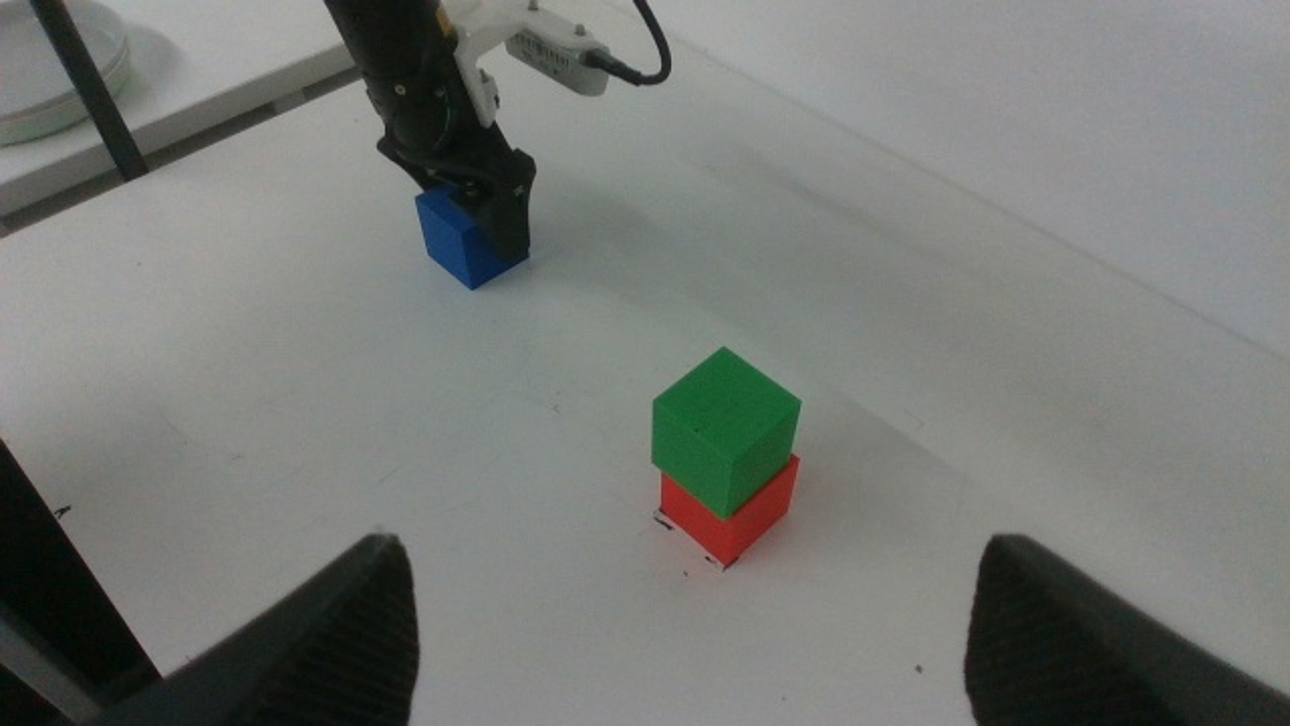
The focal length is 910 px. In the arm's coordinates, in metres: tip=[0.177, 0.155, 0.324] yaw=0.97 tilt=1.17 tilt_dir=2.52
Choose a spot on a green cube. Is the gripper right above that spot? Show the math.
Green cube: at (728, 412)
Where the gripper would land: below the picture
Offset right in the picture ≈ 0.039 m
Offset up in the picture ≈ 0.226 m
Picture right, in the arm's axes = (cos(yaw), sin(yaw)) = (cos(0.97), sin(0.97)) = (0.565, 0.825)
Picture up, in the arm's axes = (-sin(yaw), cos(yaw)) = (-0.825, 0.565)
Move = offset right × picture right + offset up × picture up = 0.039 × (0.565, 0.825) + 0.226 × (-0.825, 0.565) = (-0.164, 0.160) m
Target = tip + move = (0.177, 0.155) + (-0.164, 0.160) = (0.013, 0.315) m
Length of the move = √((-0.164)² + 0.160²) = 0.229 m
Lined up (within 0.02 m)? 0.229 ≥ 0.02, so no
